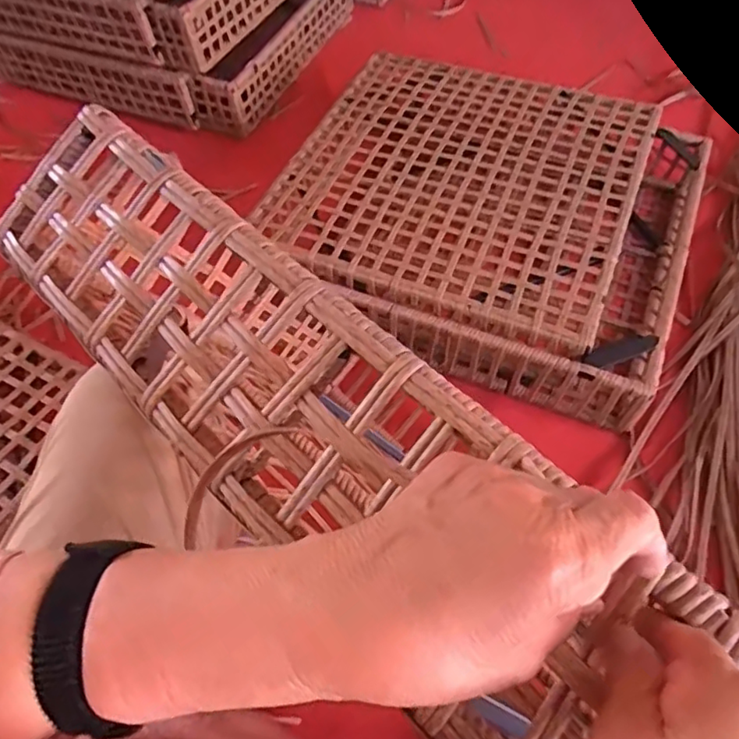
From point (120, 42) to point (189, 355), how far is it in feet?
3.846

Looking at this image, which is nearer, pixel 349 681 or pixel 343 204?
pixel 349 681

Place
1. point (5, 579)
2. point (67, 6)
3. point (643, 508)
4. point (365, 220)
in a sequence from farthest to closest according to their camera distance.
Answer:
point (67, 6), point (365, 220), point (5, 579), point (643, 508)

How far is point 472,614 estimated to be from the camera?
185 mm

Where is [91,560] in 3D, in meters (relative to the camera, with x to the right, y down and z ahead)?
(-0.112, 0.077, 0.234)

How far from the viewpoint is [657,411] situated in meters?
0.965

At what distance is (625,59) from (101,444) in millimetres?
1670

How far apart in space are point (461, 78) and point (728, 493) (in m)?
0.955

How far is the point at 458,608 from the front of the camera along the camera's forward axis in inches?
7.36

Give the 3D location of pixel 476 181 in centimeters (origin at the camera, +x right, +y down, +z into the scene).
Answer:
(19.9, -34.9, 107.3)

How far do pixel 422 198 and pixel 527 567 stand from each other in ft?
3.084

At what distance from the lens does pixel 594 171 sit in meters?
1.069

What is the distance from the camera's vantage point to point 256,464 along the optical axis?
33.8cm

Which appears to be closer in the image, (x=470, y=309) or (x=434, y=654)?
(x=434, y=654)

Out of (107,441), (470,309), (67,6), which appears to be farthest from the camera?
(67,6)

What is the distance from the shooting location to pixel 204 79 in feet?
4.186

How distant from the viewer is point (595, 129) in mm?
1136

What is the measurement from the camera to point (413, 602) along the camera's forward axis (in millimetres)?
192

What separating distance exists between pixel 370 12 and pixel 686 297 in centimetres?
119.5

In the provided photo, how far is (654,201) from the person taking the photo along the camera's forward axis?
48.49 inches

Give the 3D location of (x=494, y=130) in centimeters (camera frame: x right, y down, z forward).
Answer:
(24.7, -47.2, 114.4)

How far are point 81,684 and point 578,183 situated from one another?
3.528 ft

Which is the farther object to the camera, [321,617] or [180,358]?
[180,358]
